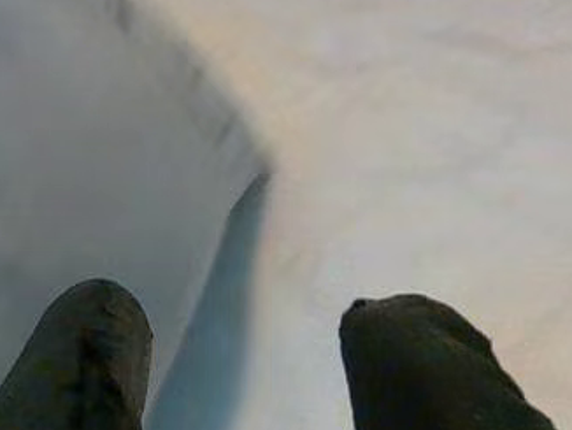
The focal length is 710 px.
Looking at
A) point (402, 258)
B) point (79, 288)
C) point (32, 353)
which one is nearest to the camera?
point (32, 353)

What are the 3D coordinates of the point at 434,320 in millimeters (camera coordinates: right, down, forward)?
(18, 13, 91)

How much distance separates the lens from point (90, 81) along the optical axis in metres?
0.278

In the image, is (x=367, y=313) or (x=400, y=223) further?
(x=400, y=223)

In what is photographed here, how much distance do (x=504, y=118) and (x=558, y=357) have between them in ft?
0.582

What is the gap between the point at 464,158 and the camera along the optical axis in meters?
0.403

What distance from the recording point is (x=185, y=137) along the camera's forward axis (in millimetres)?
332

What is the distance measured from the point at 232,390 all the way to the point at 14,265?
0.123m

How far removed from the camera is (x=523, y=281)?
0.324 meters

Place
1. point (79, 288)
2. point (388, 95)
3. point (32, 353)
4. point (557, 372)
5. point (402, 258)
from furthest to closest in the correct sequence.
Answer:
point (388, 95) > point (402, 258) > point (557, 372) > point (79, 288) > point (32, 353)

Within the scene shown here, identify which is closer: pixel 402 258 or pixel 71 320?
pixel 71 320

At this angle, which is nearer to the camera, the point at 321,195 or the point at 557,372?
the point at 557,372

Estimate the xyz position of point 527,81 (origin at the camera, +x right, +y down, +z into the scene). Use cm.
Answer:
(14.2, -7.9, 45.3)

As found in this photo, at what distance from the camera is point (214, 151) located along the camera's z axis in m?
0.357

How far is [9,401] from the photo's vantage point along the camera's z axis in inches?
2.60

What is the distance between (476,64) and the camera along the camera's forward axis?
482 millimetres

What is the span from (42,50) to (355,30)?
336mm

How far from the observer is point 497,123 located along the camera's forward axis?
0.424m

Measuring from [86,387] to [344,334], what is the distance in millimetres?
42

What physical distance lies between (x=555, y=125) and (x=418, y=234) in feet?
0.367

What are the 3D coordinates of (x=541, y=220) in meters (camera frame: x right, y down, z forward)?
(0.119, 0.003, 0.354)

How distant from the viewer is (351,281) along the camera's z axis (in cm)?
34.1

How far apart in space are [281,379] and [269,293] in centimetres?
5.5
